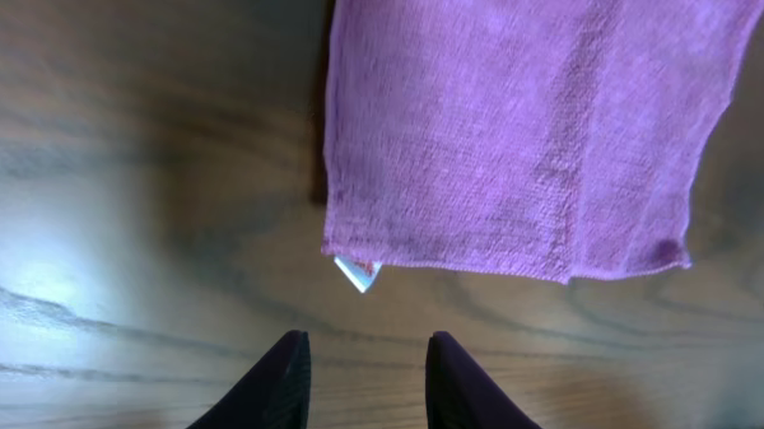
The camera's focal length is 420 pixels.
[request] From the fingertips, how would one move along the gripper's axes to arrive at the purple cloth located at (530, 89)?
[reply] To land the fingertips on the purple cloth located at (530, 89), translate the gripper 3.2in to the right, 1.3in up and 5.4in forward.
[request] Fingertips to the white tag located at (359, 271): how far?
[reply] The separation between the fingertips and the white tag located at (359, 271) measures 3.4in.
